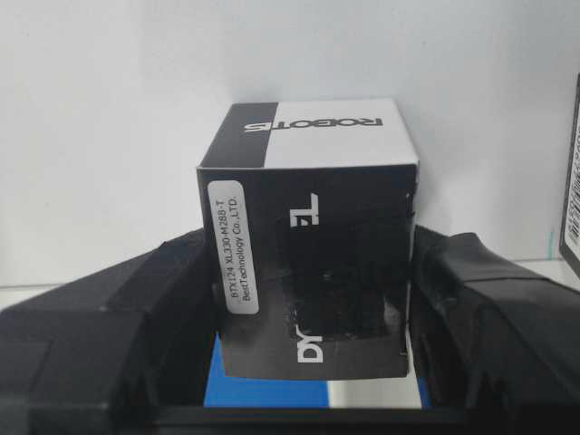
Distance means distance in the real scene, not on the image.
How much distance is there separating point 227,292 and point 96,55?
7.8cm

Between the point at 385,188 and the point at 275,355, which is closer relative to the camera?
the point at 385,188

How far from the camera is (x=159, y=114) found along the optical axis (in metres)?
0.173

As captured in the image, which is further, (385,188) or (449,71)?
(449,71)

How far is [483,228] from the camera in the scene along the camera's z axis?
0.611 feet

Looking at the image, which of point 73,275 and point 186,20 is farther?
point 73,275

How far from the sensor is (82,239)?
19.4cm

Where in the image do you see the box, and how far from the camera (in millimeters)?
(314, 264), 144 millimeters

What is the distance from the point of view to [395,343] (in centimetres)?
15.3

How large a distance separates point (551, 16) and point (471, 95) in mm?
28

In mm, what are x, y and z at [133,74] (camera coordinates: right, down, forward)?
(-44, -43, 169)

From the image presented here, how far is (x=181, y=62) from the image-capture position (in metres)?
0.166

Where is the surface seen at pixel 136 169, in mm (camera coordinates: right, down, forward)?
(-46, -17, 182)

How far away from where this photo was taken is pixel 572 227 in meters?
0.175

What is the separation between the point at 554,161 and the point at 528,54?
0.033 metres

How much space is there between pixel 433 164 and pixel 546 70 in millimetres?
40

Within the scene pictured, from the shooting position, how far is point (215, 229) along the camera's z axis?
140 mm

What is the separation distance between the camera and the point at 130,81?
170 millimetres
